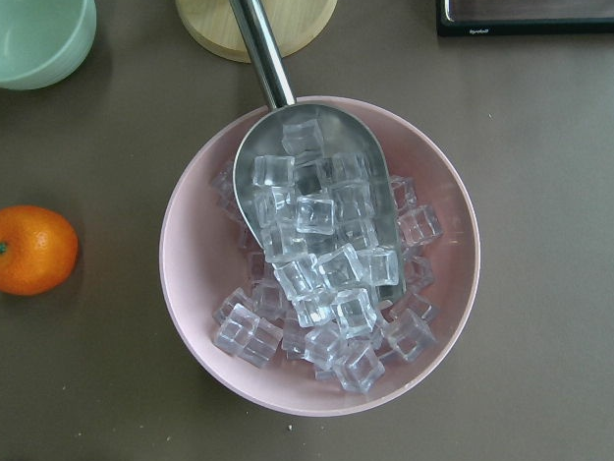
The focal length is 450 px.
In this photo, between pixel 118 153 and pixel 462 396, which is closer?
pixel 462 396

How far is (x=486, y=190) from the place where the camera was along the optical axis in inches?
14.78

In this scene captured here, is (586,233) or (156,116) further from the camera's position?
(156,116)

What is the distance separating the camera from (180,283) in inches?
11.75

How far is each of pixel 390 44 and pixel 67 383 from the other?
0.399 m

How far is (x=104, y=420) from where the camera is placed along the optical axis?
369mm

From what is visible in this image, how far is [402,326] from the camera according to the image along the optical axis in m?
0.293

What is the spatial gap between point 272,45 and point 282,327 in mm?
185

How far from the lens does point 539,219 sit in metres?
0.369

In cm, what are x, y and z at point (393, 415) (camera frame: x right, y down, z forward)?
(6.7, 14.4, 35.5)

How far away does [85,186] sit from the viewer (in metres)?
0.401

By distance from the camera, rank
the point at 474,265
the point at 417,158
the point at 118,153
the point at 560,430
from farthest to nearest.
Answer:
the point at 118,153 > the point at 560,430 > the point at 417,158 > the point at 474,265

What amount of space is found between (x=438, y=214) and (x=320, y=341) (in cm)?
12.0

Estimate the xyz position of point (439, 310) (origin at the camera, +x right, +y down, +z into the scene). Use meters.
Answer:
(0.088, 0.053, 0.303)

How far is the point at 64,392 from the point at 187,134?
240mm

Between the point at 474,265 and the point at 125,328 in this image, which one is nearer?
the point at 474,265

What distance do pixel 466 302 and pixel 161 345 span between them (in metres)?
0.244

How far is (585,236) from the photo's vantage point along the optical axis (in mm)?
364

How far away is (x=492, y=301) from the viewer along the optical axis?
362 mm

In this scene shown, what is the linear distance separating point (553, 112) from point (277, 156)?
0.809 feet

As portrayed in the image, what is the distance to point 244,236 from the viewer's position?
1.173 ft

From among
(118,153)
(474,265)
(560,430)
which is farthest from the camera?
(118,153)

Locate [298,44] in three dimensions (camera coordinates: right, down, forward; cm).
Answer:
(-0.8, -16.4, 40.1)
